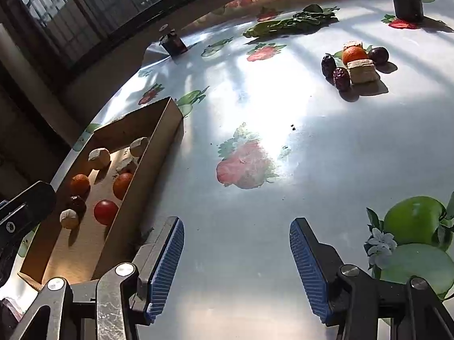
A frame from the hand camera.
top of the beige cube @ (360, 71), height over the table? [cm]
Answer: Its top is 2.4 centimeters up.
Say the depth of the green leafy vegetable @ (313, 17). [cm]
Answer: The depth is 40.3 centimeters.
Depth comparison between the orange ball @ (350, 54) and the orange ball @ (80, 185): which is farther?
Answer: The orange ball @ (80, 185), it's more distant.
